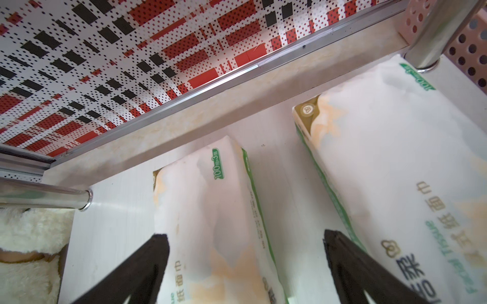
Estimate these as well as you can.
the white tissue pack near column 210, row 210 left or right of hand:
Left.
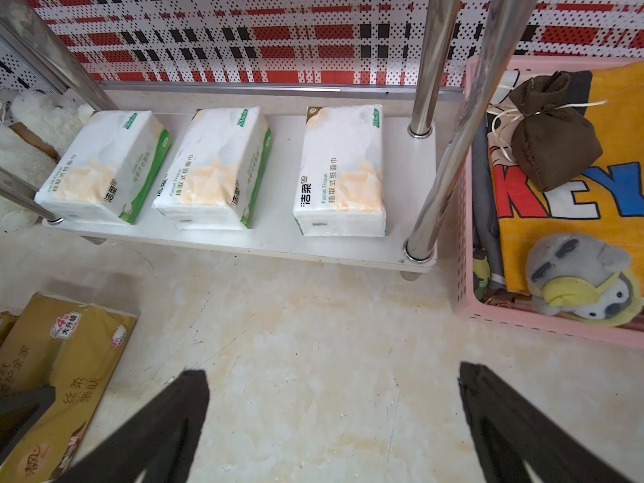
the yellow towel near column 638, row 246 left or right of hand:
Right.
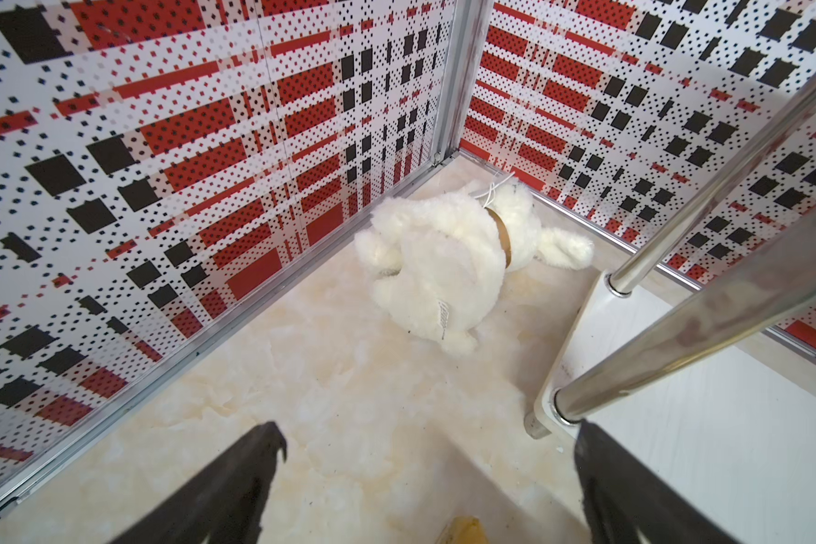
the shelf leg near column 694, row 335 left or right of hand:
Right.
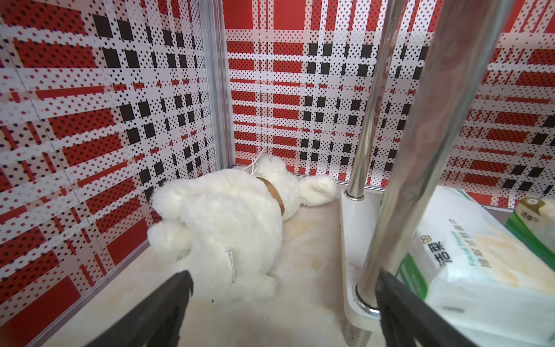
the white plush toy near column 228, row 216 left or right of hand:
Left.
